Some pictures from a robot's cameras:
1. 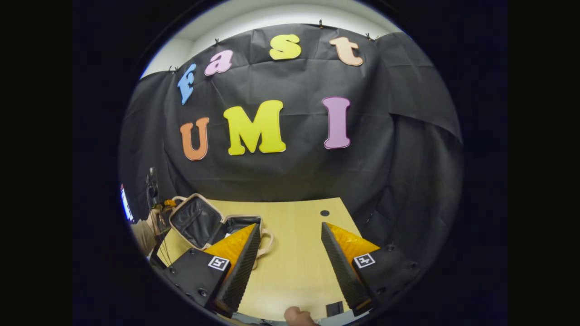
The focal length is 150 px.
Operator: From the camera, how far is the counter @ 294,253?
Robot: 58.4 cm
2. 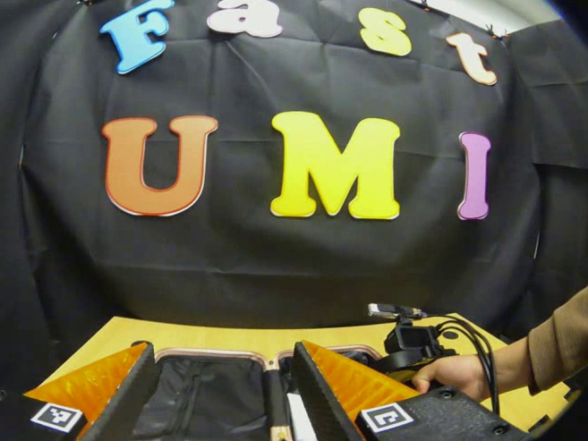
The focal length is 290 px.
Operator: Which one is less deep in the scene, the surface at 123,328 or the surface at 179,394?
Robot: the surface at 179,394
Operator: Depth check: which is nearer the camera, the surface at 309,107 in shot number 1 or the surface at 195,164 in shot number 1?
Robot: the surface at 309,107 in shot number 1
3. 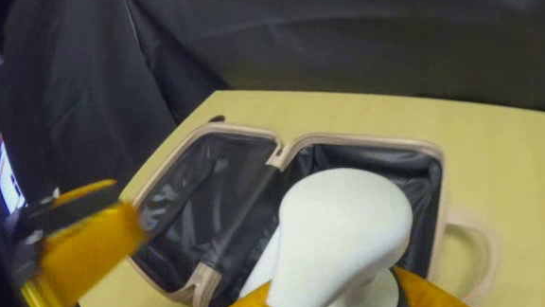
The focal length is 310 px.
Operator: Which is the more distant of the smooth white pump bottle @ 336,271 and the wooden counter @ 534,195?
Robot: the wooden counter
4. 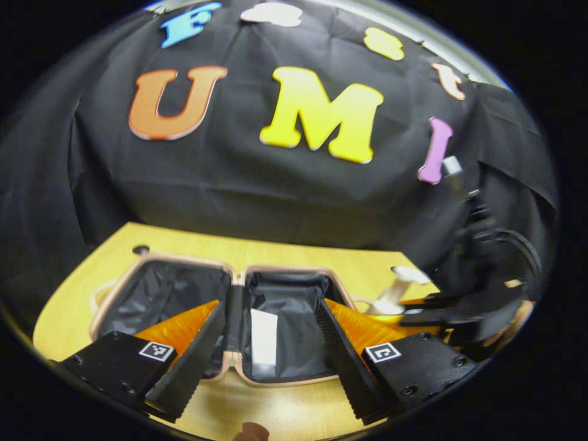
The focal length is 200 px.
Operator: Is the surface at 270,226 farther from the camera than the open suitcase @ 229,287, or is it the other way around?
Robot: the surface at 270,226
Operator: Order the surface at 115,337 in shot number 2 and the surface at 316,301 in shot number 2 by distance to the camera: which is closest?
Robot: the surface at 115,337 in shot number 2
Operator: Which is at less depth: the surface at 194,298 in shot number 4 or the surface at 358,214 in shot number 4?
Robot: the surface at 194,298 in shot number 4
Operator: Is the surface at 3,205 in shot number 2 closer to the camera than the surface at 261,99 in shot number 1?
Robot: yes
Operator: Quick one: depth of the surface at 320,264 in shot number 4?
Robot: 56.8 cm
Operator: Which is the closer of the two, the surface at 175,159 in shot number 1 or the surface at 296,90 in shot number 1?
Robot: the surface at 296,90 in shot number 1
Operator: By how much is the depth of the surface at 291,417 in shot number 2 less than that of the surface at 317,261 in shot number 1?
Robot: 21.8 cm
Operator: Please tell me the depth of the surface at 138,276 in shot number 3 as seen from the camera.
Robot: 40.7 cm
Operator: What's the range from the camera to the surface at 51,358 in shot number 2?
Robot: 48.6 cm
